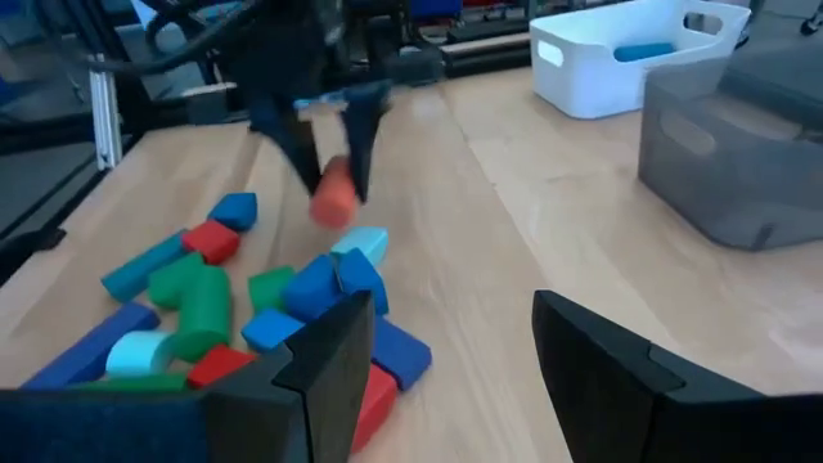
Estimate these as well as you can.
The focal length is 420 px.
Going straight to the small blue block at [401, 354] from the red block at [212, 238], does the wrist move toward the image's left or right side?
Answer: right
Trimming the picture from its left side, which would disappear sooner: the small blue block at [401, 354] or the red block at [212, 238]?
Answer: the red block
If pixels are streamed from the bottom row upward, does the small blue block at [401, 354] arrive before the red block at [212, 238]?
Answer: yes
